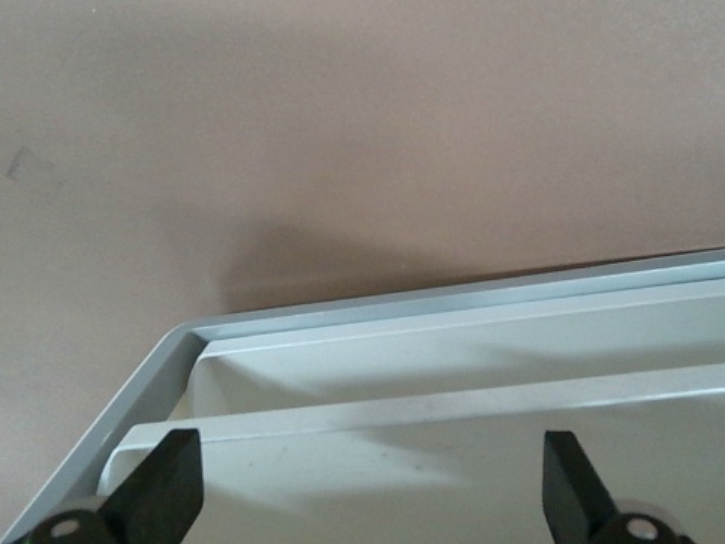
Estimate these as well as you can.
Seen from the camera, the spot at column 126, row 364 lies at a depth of 324 mm.
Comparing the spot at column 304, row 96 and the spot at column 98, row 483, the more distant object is the spot at column 304, row 96.
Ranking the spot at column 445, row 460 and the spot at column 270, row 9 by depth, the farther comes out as the spot at column 270, row 9.
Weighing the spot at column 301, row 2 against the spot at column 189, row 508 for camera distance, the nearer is the spot at column 189, row 508.
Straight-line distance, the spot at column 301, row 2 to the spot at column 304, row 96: 36 mm.
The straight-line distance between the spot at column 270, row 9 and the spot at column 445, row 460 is 180 mm.
